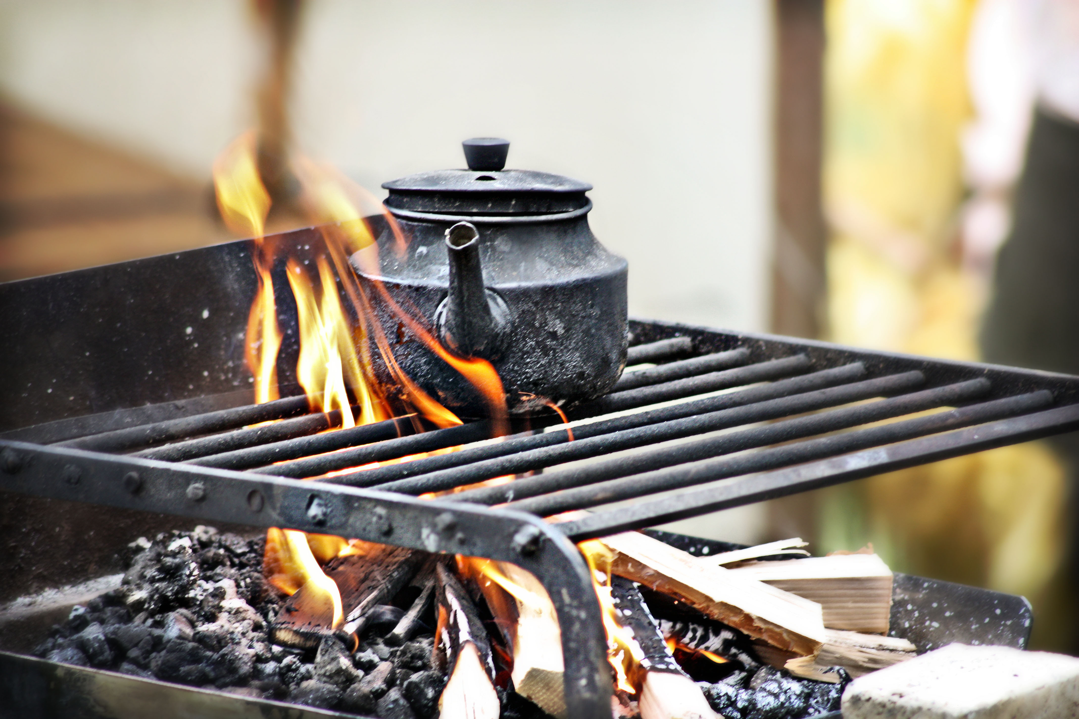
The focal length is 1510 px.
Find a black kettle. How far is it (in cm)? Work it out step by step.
Location: (501, 282)
Edge pixels: (406, 177), (600, 394)
Size in the image = √((600 - 406)² + (394 - 177)²) = 291 px
True size ≈ 18.0 cm
Depth = focal length · true size / size in the image = 1510 · 18.0 / 291 = 93.4 cm
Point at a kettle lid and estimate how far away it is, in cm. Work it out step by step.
Location: (486, 186)
Edge pixels: (382, 184), (591, 186)
Size in the image = √((591 - 382)² + (186 - 184)²) = 209 px
True size ≈ 13.1 cm
Depth = focal length · true size / size in the image = 1510 · 13.1 / 209 = 94.6 cm
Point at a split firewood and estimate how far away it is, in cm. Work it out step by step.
Location: (720, 594)
Edge pixels: (601, 540), (823, 639)
Size in the image = √((823 - 601)² + (639 - 540)²) = 243 px
True size ≈ 16.0 cm
Depth = focal length · true size / size in the image = 1510 · 16.0 / 243 = 99.4 cm
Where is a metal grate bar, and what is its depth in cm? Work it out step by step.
Location: (652, 437)
Edge pixels: (380, 488), (924, 381)
Size in the image = √((924 - 380)² + (488 - 381)²) = 554 px
True size ≈ 33.7 cm
Depth = focal length · true size / size in the image = 1510 · 33.7 / 554 = 91.9 cm
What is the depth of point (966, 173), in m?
1.43
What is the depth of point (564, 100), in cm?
144.7
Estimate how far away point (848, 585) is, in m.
1.03
